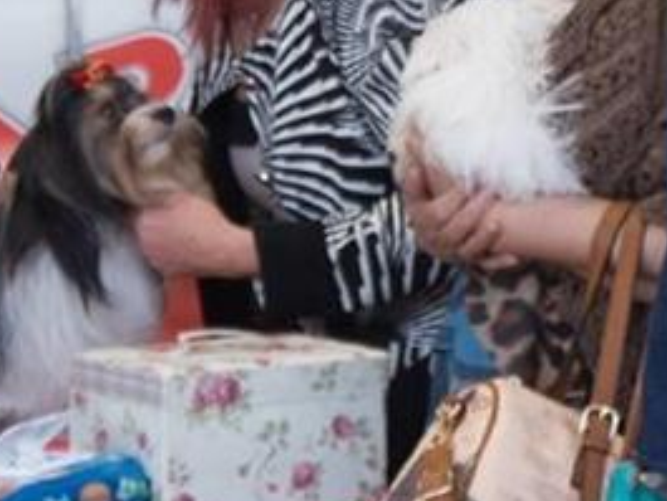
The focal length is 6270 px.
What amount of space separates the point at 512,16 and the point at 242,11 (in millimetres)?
900

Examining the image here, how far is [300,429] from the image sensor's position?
6217 millimetres

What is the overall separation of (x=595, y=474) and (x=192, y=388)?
77cm

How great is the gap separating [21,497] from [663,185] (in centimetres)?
68

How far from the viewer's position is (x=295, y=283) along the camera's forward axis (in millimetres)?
6688

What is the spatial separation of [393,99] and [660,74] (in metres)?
0.74

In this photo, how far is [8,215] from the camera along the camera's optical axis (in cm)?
689

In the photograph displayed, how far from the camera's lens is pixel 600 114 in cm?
599

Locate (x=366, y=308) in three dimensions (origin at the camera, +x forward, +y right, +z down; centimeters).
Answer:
(673, 4, 6)

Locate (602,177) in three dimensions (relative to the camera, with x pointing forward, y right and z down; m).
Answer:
(6.00, 0.26, -0.07)

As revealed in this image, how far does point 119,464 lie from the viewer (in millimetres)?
6148

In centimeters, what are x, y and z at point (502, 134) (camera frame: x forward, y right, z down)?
(603, 16, -11)

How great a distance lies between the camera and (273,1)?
6.95 meters

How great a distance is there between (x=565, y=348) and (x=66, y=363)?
2.60ft

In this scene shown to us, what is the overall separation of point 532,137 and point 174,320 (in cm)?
107

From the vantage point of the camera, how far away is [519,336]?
629 centimetres

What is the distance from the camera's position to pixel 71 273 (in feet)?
22.4

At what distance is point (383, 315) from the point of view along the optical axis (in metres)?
6.83
